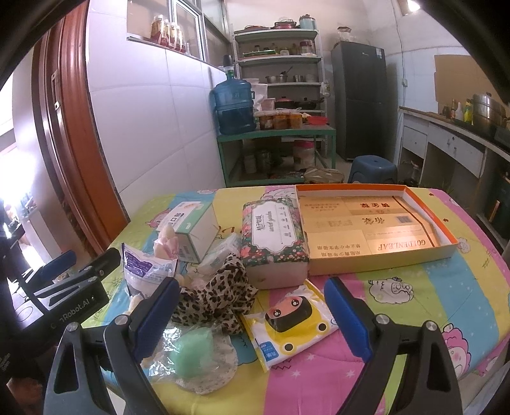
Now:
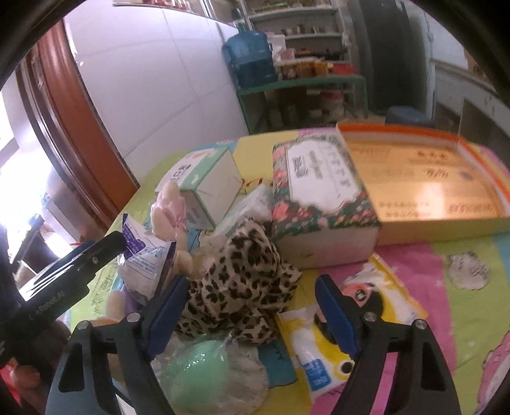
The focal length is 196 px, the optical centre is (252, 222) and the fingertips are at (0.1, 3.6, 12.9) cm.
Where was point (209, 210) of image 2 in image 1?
[196, 249]
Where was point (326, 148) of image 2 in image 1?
[280, 209]
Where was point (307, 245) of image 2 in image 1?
[261, 273]
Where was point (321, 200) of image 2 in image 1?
[270, 246]
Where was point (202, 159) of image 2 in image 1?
[192, 210]
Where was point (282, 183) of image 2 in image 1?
[247, 233]
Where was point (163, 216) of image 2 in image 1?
[163, 250]
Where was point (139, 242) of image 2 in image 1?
[146, 263]
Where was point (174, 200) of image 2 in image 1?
[170, 239]
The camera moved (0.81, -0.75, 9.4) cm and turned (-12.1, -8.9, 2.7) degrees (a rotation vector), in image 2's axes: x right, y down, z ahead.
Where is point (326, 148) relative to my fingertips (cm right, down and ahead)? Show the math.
Match in image 1: (280, 209)
Lens distortion: too large to triangulate
Depth by eye: about 18.9 cm
Right of the camera: about 8.0 cm
Down from the camera: about -8.0 cm
Offset = (right, down, depth) - fingertips = (8.0, -8.0, 18.9) - (0.1, 3.6, 12.9) = (7.9, -11.6, 6.0) cm
Between the fingers? no
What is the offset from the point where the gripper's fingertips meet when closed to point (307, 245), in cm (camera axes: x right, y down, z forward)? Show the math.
Match in image 1: (261, 273)
Lens distortion: small
With the camera's turn undone = (261, 273) rotated by (12.1, 8.9, -2.7) degrees = (293, 230)
Parallax in y = 230 - 245 = -15 px
Pixels from centre = 230 - 222 = 8 px
Depth = (focal length * move down - pixels from centre * move ahead) / parallax = (196 * (-0.75) - 8 * 9.4) / (-15) = (-147 - 75.2) / (-15) = -222.2 / (-15) = 14.8 cm
Right of the camera: about 4.3 cm
Down from the camera: about 1.8 cm
Offset = (right, down, depth) - fingertips = (4.3, 1.8, 14.8) - (0.1, 3.6, 12.9) = (4.2, -1.8, 1.9) cm
Between the fingers? no
